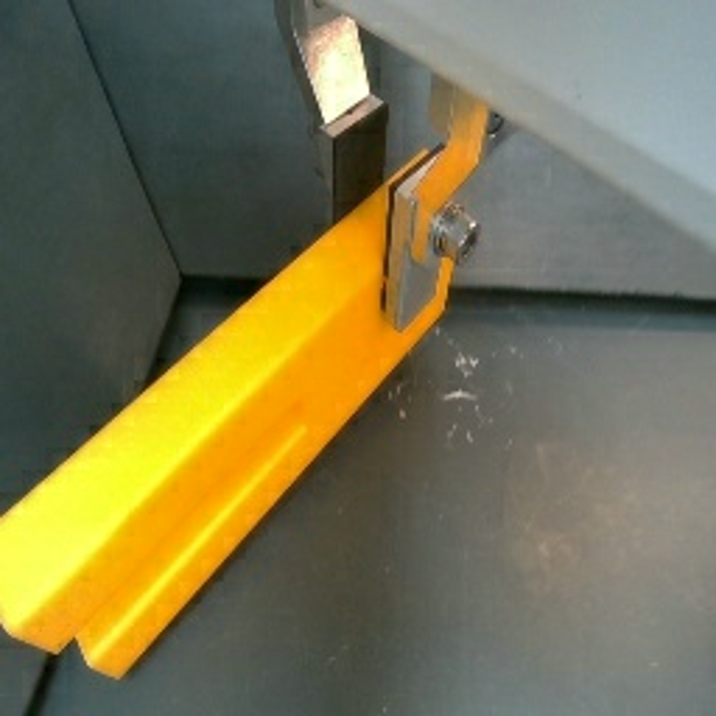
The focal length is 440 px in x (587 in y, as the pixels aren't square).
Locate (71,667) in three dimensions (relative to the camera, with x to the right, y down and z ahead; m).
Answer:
(-0.087, 0.072, 0.135)

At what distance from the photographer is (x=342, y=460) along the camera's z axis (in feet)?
0.566

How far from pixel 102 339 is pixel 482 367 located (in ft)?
0.520

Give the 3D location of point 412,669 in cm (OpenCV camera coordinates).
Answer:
(2.0, 7.2, 13.5)

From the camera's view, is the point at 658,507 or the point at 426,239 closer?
the point at 426,239

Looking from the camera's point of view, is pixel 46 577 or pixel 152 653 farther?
pixel 152 653

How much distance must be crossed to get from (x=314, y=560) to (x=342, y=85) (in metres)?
0.122

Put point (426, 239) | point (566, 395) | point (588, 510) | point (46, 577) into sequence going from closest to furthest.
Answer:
point (46, 577) < point (426, 239) < point (588, 510) < point (566, 395)

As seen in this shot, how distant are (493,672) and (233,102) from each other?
20.5cm

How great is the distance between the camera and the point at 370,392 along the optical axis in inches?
7.15

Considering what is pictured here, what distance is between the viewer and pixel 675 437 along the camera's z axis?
177mm

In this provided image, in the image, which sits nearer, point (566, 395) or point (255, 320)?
point (255, 320)

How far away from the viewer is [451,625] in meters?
0.142

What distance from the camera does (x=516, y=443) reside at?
176 millimetres

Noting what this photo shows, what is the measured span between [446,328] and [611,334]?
78mm

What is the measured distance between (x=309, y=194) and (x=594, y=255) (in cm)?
13.5

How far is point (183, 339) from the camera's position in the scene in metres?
0.204

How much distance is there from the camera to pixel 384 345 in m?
0.171

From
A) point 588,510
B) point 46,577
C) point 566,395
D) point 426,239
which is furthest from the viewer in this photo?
point 566,395

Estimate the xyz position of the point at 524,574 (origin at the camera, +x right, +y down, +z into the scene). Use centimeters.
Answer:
(6.0, 5.5, 15.0)

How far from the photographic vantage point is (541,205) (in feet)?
0.662

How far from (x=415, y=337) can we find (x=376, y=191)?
0.052m

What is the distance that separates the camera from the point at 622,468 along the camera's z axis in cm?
17.0
